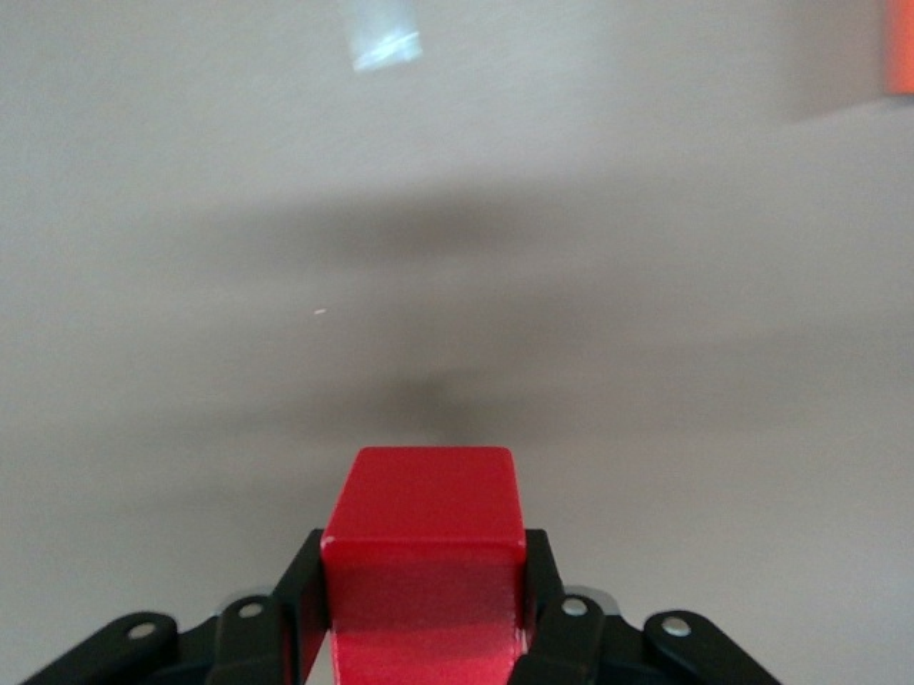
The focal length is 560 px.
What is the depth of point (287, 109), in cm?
23.1
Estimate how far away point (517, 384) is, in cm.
27.9
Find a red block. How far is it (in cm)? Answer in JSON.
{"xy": [423, 545], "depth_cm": 12.9}
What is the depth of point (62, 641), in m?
0.324
